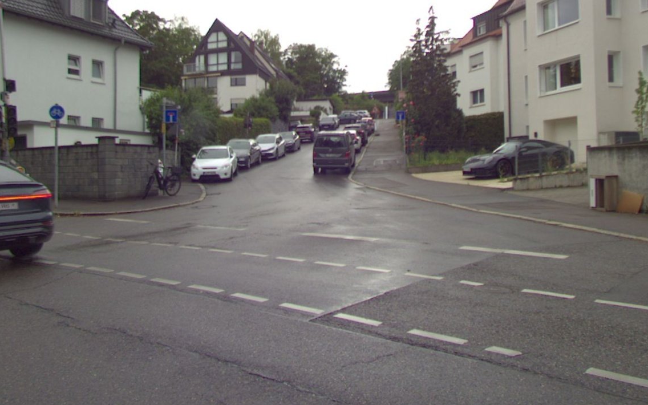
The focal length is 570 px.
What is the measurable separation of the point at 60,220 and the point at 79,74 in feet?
72.8

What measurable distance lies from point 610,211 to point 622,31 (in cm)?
1541

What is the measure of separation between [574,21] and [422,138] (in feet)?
29.2

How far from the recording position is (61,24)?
989 inches

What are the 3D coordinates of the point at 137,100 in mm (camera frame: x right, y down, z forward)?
(-10191, -5379, 30290)

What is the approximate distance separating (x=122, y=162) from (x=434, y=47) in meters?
20.8

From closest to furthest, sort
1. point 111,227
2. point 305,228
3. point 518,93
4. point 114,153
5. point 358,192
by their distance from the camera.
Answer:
point 305,228, point 111,227, point 114,153, point 358,192, point 518,93

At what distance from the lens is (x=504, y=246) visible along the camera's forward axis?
875 centimetres

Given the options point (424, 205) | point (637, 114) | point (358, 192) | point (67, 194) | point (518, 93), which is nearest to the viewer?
point (67, 194)

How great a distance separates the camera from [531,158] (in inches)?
709

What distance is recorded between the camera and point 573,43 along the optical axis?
85.0 ft

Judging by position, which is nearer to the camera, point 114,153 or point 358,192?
point 114,153

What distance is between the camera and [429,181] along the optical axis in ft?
75.3

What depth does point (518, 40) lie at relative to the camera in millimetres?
31965

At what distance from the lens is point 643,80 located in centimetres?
2179

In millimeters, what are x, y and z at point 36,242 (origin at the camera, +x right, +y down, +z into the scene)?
(-3675, 496, 7193)

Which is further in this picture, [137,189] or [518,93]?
[518,93]

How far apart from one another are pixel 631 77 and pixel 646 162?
1434 cm

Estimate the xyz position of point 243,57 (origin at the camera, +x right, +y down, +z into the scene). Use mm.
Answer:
(-9762, -16960, 67110)

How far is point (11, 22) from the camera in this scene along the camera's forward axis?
930 inches

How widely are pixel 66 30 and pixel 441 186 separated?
1862 centimetres

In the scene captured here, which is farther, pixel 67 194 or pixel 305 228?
pixel 305 228

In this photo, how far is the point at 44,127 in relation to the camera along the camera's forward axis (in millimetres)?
21576
